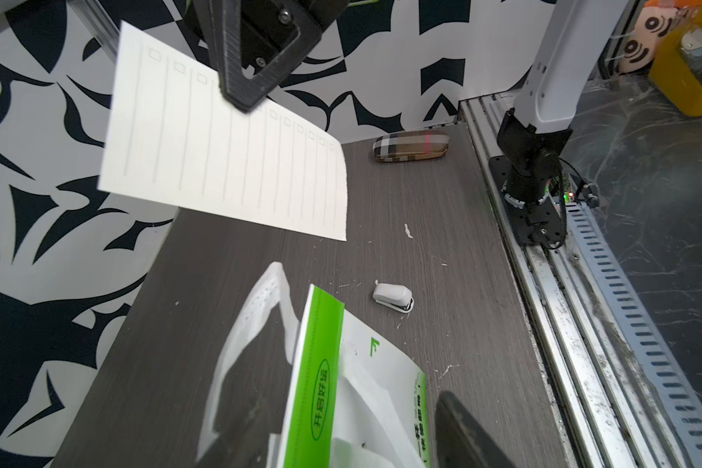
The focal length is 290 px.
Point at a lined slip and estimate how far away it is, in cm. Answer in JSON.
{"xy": [257, 166], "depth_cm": 16.1}
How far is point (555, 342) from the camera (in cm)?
37.9
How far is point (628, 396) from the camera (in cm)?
32.9
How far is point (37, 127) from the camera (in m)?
0.492
